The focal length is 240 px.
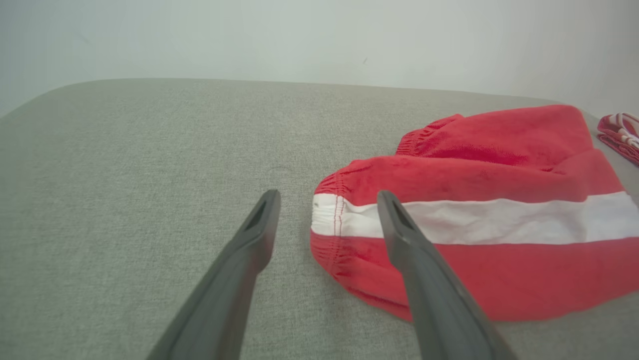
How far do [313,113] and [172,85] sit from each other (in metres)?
0.219

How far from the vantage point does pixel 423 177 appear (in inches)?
5.90

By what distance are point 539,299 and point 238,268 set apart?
0.200 m

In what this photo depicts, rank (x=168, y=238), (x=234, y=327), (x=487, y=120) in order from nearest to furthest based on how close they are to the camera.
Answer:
(x=234, y=327)
(x=168, y=238)
(x=487, y=120)

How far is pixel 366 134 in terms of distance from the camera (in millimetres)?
280

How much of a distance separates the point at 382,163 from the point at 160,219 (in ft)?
0.542

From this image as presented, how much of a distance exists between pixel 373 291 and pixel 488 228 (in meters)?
0.097

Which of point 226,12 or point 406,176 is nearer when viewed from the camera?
point 406,176

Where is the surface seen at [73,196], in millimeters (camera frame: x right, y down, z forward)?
(-198, 5, 183)

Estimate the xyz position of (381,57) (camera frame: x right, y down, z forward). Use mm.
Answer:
(145, -320, 572)

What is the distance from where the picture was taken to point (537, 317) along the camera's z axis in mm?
156

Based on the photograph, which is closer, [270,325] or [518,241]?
[270,325]

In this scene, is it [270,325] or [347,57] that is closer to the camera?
[270,325]

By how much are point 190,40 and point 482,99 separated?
0.581m

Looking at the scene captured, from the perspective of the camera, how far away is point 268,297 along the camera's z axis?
0.152 meters

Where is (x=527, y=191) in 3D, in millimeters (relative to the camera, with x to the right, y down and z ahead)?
(134, 1, 152)

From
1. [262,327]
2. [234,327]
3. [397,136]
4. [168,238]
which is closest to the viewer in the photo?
[234,327]

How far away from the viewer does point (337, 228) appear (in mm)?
139

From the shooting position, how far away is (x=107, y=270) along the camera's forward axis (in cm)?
15.0

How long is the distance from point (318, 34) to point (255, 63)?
0.505 ft

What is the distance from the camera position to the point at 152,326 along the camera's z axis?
13.4 centimetres

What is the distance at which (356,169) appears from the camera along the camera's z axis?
0.149m

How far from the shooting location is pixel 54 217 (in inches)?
6.67
